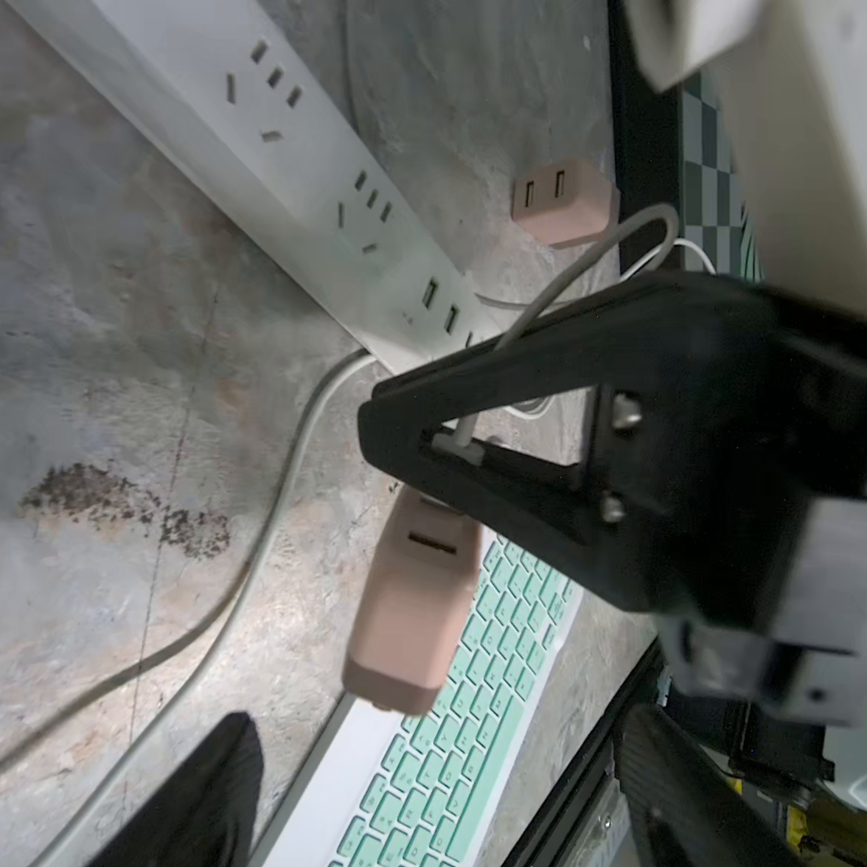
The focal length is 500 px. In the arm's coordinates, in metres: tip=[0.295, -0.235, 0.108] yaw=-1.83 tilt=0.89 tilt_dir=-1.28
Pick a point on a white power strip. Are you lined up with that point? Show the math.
White power strip: pixel (196, 65)
Going straight down, the gripper lands at: (220, 601)
Error right in the image ~ -0.015 m
Error up in the image ~ 0.139 m
Image right, in the arm's axes = (cos(yaw), sin(yaw)) = (cos(-1.83), sin(-1.83)) = (-0.256, -0.967)
Image up, in the arm's axes = (-sin(yaw), cos(yaw)) = (0.967, -0.256)
Move = error right * image right + error up * image up = -0.015 * (-0.256, -0.967) + 0.139 * (0.967, -0.256) = (0.138, -0.021) m
New position = tip + move = (0.295, -0.235) + (0.138, -0.021) = (0.433, -0.256) m
Length of the move = sqrt(0.138**2 + (-0.021)**2) = 0.140 m
Lined up (within 0.02 m)? 0.140 >= 0.02, so no
